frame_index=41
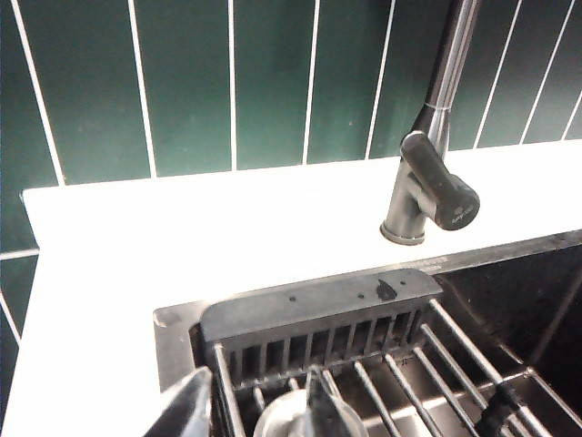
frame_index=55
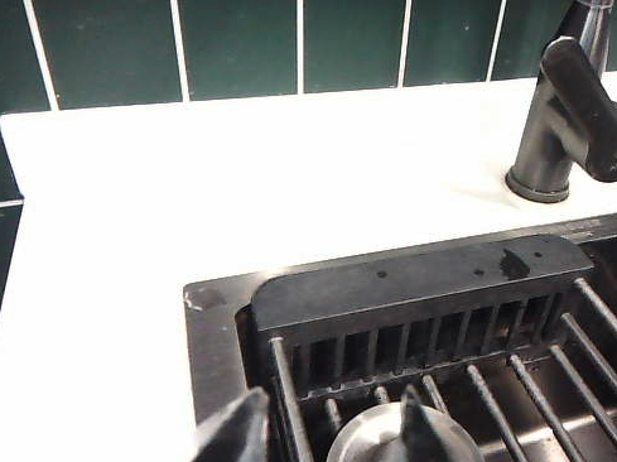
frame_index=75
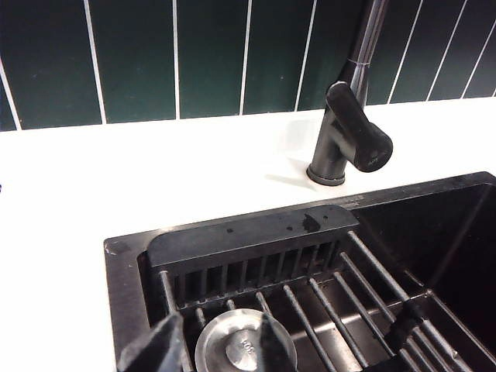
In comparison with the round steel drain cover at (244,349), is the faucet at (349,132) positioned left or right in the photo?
right
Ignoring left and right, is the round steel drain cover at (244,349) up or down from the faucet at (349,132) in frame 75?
down
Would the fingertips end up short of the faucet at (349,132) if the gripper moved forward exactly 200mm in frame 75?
yes
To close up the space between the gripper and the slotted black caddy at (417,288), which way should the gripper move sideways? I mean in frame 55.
right
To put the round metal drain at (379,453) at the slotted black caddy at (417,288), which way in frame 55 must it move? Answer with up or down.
up
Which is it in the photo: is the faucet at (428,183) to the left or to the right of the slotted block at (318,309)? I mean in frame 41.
right
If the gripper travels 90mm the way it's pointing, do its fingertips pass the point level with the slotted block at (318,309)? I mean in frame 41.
no
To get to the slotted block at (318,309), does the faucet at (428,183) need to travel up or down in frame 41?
down
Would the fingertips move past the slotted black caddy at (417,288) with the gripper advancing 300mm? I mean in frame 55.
yes
